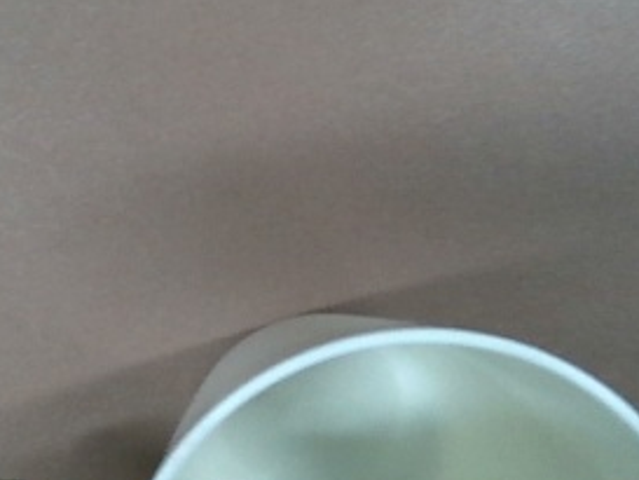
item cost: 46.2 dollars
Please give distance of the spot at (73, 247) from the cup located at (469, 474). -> approximately 9.5cm
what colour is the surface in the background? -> it's a dull greyish brown.
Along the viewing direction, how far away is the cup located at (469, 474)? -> approximately 19.3cm
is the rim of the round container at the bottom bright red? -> no, the rim is white, not red.
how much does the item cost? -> it costs 46.2 dollars.
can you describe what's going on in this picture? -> a pale, round, open-topped container that looks like a cup is partly in view at the bottom, with its rim catching the light. behind it is a plain brownish surface with soft shadows, and the whole shot is a bit blurry.
